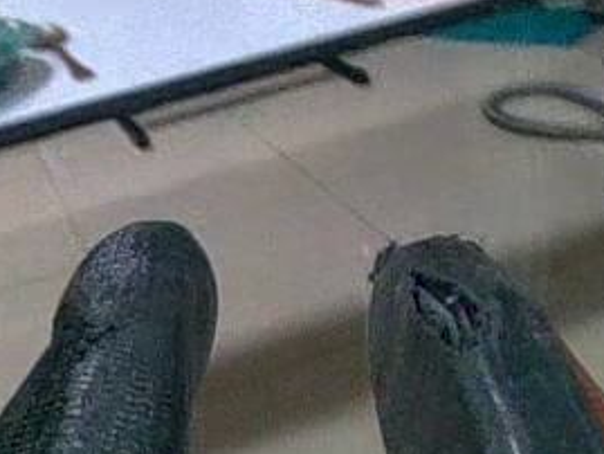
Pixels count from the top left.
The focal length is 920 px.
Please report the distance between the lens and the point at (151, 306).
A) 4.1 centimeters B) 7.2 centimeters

B) 7.2 centimeters

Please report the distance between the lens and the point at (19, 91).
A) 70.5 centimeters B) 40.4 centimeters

A) 70.5 centimeters

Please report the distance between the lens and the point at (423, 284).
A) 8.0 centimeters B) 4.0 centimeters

A) 8.0 centimeters

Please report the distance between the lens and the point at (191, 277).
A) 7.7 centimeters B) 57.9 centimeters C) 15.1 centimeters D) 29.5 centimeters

A) 7.7 centimeters

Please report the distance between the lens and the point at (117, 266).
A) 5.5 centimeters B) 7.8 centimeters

B) 7.8 centimeters

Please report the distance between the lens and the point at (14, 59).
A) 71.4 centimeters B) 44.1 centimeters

A) 71.4 centimeters

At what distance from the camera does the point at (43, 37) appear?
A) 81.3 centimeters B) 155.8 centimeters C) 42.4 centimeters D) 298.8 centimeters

A) 81.3 centimeters

